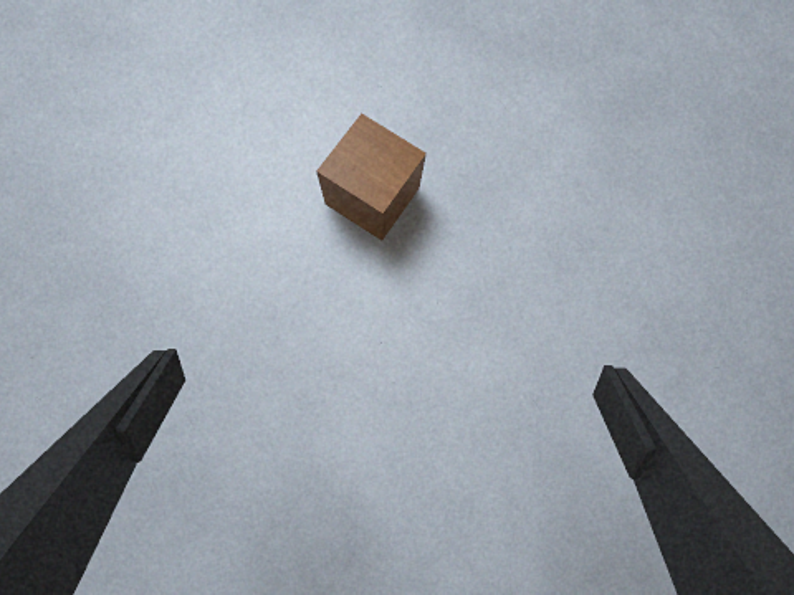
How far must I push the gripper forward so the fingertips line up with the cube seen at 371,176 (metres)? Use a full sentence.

Only counting the approach direction, the cube seen at 371,176 is forward of the fingertip plane by 0.102 metres.

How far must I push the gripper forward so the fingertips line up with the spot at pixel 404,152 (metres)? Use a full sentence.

Only counting the approach direction, the spot at pixel 404,152 is forward of the fingertip plane by 0.111 metres.

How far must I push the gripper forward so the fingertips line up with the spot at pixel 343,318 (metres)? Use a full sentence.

Only counting the approach direction, the spot at pixel 343,318 is forward of the fingertip plane by 0.084 metres.

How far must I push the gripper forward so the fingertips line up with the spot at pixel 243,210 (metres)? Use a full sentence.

Only counting the approach direction, the spot at pixel 243,210 is forward of the fingertip plane by 0.120 metres.

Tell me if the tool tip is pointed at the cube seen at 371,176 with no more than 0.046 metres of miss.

Yes

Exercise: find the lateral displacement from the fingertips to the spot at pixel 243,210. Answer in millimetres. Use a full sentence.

The arm's lateral step to align the jaws with the spot at pixel 243,210 is 76 millimetres to the left.

